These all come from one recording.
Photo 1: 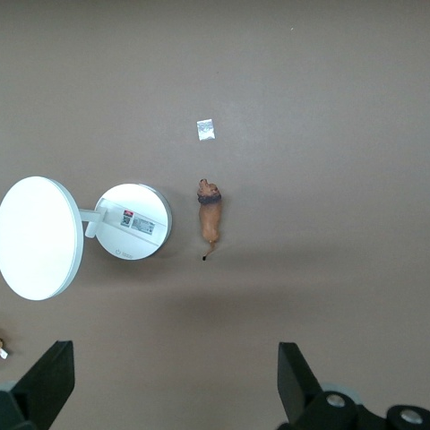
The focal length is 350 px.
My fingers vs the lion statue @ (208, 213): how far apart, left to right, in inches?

right by 1

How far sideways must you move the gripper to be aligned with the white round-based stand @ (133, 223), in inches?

left by 4

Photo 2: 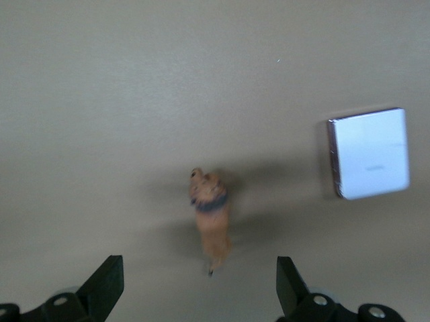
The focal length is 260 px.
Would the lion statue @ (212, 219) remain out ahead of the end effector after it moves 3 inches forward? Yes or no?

No

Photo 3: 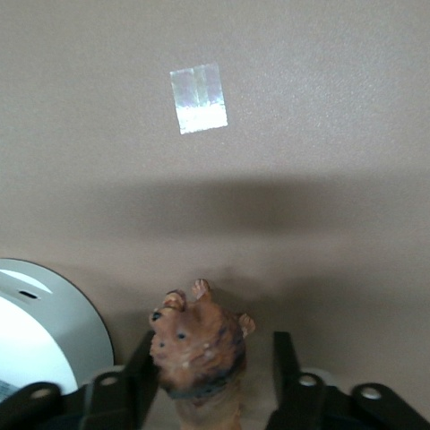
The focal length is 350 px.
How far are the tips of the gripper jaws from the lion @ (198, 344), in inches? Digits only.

2

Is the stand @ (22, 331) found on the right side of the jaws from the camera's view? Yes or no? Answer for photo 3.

No

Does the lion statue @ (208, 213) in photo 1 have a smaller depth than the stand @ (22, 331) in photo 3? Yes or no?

No

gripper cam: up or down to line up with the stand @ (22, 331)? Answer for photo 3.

up

